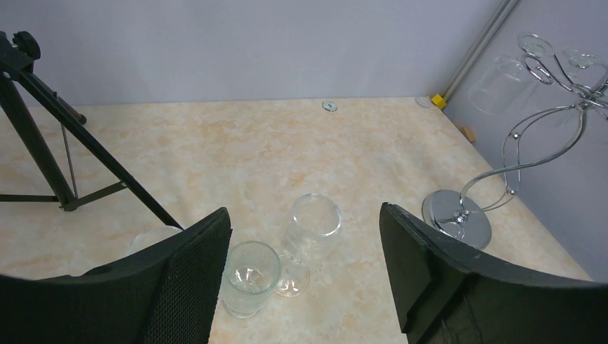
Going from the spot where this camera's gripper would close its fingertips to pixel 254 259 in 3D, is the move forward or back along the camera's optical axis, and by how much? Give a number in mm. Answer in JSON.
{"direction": "forward", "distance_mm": 275}

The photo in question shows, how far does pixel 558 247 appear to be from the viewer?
2.220ft

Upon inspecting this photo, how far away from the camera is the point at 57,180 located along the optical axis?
1.321 feet

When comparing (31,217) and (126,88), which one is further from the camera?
(126,88)

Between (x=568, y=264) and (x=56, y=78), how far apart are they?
1.074m

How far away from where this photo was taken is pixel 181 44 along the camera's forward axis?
588mm

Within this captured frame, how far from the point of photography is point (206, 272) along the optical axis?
0.110 meters

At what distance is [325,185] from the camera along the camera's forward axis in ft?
2.051

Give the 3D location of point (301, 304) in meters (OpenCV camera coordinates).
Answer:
(-0.011, 0.198, 0.462)

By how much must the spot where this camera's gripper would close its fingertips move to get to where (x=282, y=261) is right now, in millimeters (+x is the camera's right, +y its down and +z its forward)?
(-42, 125, 350)

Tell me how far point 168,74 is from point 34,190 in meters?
0.305

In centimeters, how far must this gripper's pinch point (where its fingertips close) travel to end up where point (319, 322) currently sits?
36.2

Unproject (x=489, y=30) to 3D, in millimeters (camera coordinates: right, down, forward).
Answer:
(482, -379, 819)

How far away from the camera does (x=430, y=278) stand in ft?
0.296

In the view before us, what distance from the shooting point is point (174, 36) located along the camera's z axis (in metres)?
0.573

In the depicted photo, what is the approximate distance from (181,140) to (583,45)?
2.869 feet

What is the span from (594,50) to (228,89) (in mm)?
791

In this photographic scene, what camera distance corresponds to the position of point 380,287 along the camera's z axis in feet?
1.673

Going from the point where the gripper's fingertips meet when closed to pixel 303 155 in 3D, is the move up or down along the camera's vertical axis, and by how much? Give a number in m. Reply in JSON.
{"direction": "up", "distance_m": 0.056}

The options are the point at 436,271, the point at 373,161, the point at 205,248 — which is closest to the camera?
the point at 436,271

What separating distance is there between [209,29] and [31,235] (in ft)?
1.445

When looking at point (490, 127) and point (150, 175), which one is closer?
point (150, 175)

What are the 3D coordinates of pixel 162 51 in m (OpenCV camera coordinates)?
(-0.280, -0.229, 0.586)

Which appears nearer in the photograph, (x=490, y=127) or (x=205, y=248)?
(x=205, y=248)

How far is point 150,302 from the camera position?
71mm

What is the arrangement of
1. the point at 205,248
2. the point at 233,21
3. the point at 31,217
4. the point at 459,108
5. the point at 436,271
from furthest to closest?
1. the point at 459,108
2. the point at 233,21
3. the point at 31,217
4. the point at 205,248
5. the point at 436,271

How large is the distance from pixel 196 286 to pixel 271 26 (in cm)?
62.4
